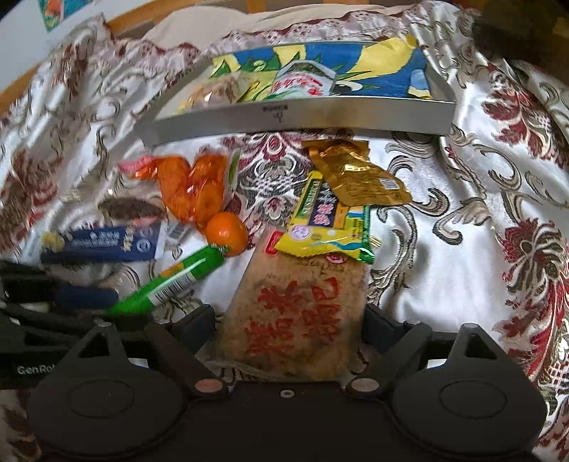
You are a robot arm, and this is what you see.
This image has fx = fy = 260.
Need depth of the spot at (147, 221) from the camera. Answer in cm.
About 21.6 cm.
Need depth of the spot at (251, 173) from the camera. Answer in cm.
About 23.9 cm.
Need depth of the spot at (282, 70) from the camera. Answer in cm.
About 31.8 cm.
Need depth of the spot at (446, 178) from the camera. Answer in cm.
About 20.1 cm.
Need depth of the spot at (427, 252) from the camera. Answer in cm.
About 15.4 cm.
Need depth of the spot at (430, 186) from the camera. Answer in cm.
About 20.1 cm.
